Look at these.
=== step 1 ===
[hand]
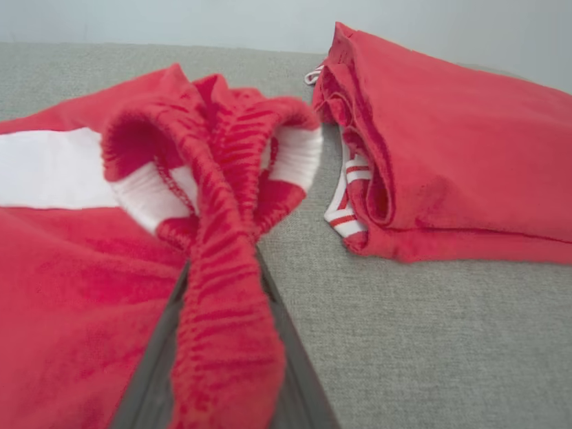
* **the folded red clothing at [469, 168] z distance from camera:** 175 mm
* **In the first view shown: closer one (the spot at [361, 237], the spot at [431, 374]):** the spot at [431, 374]
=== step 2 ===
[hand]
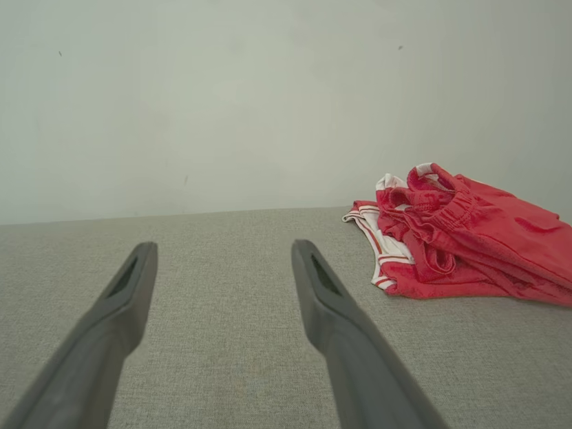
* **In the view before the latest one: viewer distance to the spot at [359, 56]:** 220 mm
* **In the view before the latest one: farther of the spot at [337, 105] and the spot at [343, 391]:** the spot at [337, 105]
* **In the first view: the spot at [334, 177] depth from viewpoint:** 201 mm
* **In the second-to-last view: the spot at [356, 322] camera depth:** 148 mm
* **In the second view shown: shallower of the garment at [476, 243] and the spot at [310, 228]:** the garment at [476, 243]
